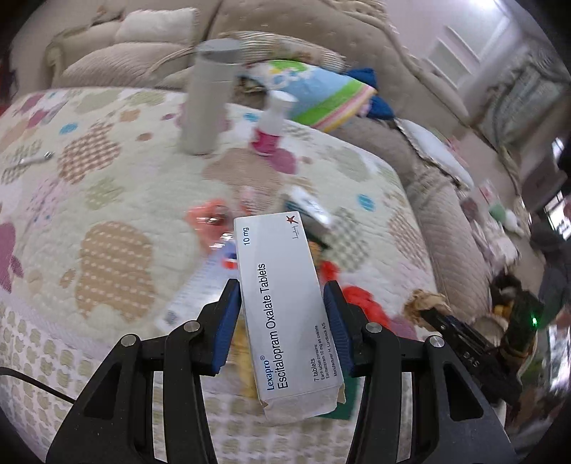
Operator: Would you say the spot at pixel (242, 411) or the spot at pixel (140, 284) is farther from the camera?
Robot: spot at pixel (140, 284)
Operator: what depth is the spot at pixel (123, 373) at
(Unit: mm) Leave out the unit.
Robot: 45
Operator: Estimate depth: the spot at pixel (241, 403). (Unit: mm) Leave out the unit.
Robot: 158
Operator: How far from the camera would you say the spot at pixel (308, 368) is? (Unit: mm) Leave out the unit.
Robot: 92
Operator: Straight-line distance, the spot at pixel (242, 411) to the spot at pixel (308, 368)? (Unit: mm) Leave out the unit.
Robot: 129
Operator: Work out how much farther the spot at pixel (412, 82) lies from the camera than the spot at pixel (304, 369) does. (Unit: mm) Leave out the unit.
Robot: 1060
